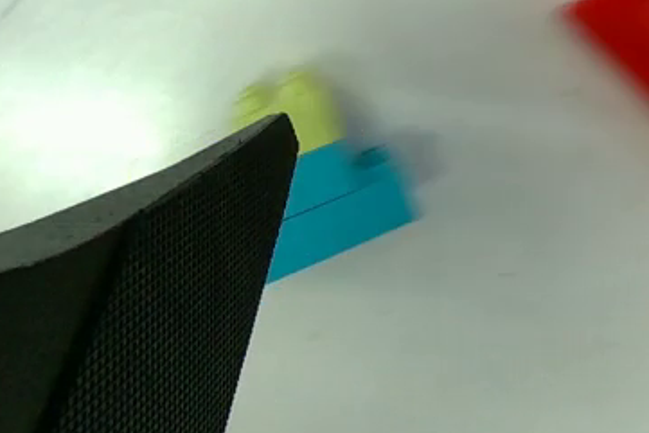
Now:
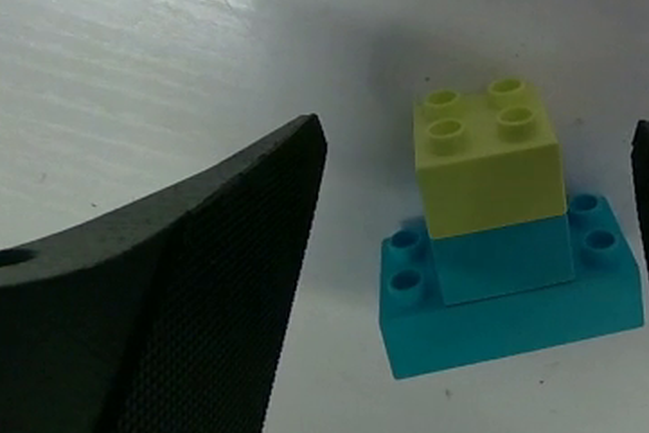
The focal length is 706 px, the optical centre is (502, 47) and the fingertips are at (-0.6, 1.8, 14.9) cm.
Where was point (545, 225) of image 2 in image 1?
[324, 151]
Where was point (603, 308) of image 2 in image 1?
[375, 208]
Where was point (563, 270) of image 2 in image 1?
[342, 183]
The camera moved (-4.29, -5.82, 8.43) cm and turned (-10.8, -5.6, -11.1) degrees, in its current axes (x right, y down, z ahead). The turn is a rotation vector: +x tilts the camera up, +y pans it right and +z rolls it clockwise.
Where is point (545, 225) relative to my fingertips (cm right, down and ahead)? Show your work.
Match in image 1: (324, 151)
Lens distortion: small
Without the rotation = (324, 151) rotated by (10.8, 5.6, 11.1) degrees = (393, -11)
Shift in y = -11 − 225 = -236 px
Pixels from centre = -11 − 47 = -58 px
Depth = (focal length × move down − pixels from centre × move ahead) / shift = (706 × (-5.82) − (-58) × 8.43) / (-236) = (-4108.92 − (-488.94)) / (-236) = -3619.98 / (-236) = 15.3 cm
Right of the camera = (x − centre x) × depth / focal length = (545 − 502) × 15.3 / 706 = 0.9 cm
Down from the camera = (y − centre y) × depth / focal length = (225 − 47) × 15.3 / 706 = 3.9 cm
From the fingertips = (right, down, depth) − fingertips = (0.9, 3.9, 15.3) − (-0.6, 1.8, 14.9) = (1.5, 2.1, 0.4) cm
Between the fingers? maybe
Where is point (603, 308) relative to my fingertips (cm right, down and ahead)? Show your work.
Match in image 1: (375, 208)
Lens distortion: small
Without the rotation = (375, 208) rotated by (10.8, 5.6, 11.1) degrees = (432, 52)
Shift in y = 52 − 308 = -256 px
Pixels from centre = 52 − 47 = 5 px
Depth = (focal length × move down − pixels from centre × move ahead) / shift = (706 × (-5.82) − 5 × 8.43) / (-256) = (-4108.92 − 42.15) / (-256) = -4151.07 / (-256) = 16.2 cm
Right of the camera = (x − centre x) × depth / focal length = (603 − 502) × 16.2 / 706 = 2.3 cm
Down from the camera = (y − centre y) × depth / focal length = (308 − 47) × 16.2 / 706 = 6.0 cm
From the fingertips = (right, down, depth) − fingertips = (2.3, 6.0, 16.2) − (-0.6, 1.8, 14.9) = (2.9, 4.2, 1.3) cm
Between the fingers? no
